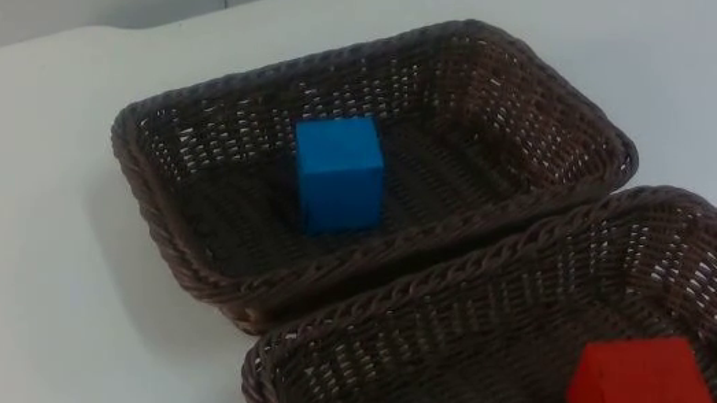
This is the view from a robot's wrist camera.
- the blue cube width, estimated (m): 0.051
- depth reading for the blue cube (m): 0.505
